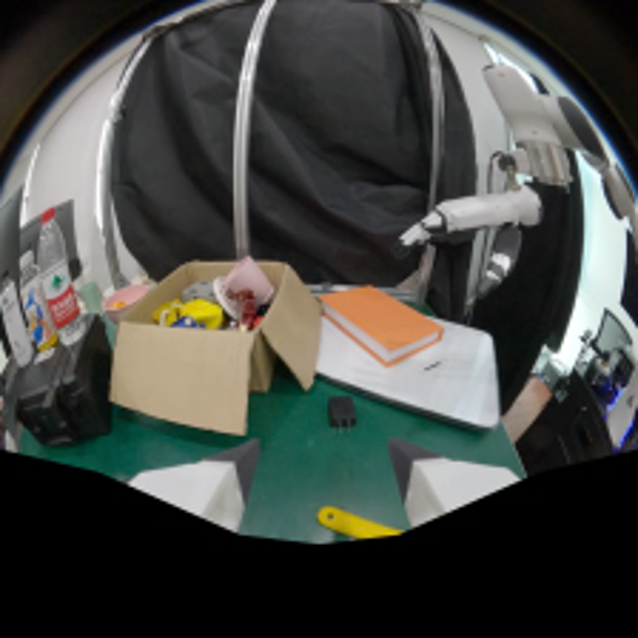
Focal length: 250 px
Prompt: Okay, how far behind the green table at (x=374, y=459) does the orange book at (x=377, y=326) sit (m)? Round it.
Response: 0.17

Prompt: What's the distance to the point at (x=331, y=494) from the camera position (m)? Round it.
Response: 0.24

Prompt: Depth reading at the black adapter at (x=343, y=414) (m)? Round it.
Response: 0.32

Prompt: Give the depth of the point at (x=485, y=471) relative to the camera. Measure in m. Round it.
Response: 0.07

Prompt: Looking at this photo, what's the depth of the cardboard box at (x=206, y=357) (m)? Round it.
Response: 0.28

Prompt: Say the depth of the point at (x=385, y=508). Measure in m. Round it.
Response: 0.22

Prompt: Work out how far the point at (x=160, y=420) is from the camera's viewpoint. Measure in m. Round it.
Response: 0.30

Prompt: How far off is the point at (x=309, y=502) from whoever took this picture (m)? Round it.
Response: 0.23

